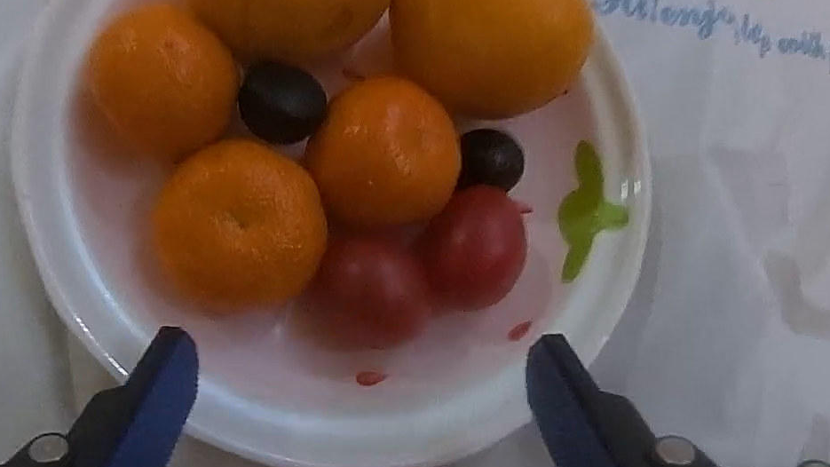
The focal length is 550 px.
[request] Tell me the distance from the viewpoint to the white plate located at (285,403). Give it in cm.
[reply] 13.4 cm or so.
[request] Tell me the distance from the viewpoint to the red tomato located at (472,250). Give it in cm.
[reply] 14.9 cm or so.
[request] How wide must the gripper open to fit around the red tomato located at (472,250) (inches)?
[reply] Around 1.2 in, I'd say.
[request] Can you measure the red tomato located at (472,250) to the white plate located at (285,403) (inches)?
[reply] It's about 2.6 in.
